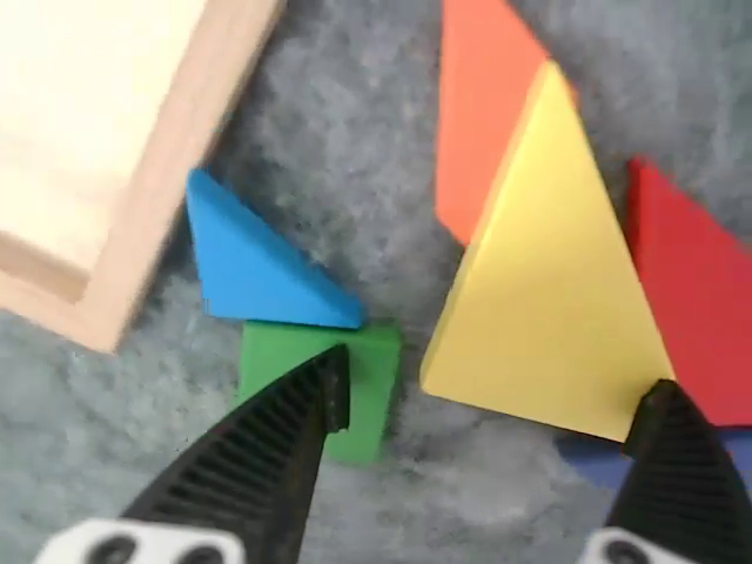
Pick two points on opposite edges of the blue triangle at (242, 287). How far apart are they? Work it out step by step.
Real span ~ 2.2 cm
Endpoints: (219, 316), (284, 239)
Span in pixels = sqrt((284 - 219)**2 + (316 - 239)**2) = 101 px
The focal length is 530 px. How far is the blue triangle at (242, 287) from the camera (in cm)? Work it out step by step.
Depth = focal length * real span / span in pixels = 530 * 2.2 / 101 = 11.5 cm
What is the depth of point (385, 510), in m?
0.15
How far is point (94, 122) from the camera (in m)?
0.11
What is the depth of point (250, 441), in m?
0.09
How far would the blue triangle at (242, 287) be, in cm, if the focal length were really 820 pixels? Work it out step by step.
Depth = focal length * real span / span in pixels = 820 * 2.2 / 101 = 17.9 cm
